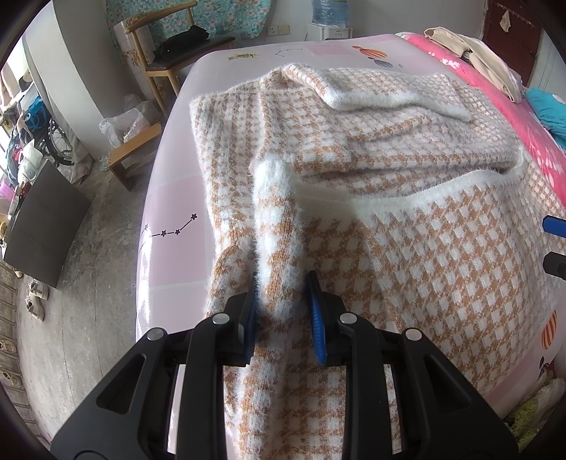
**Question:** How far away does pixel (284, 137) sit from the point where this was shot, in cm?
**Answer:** Approx. 15.6 cm

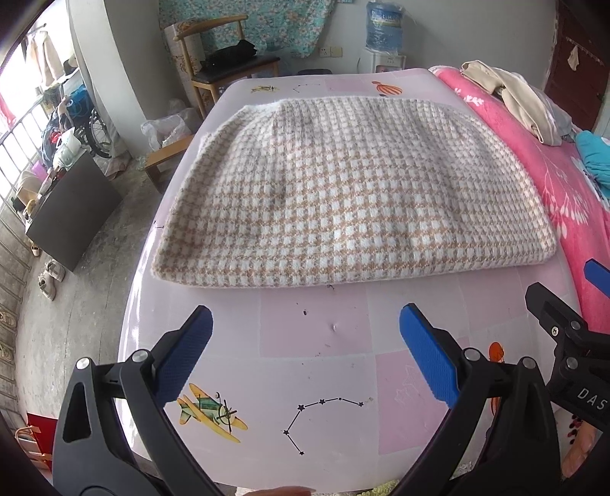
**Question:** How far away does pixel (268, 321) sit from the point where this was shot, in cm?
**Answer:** Approx. 19.3 cm

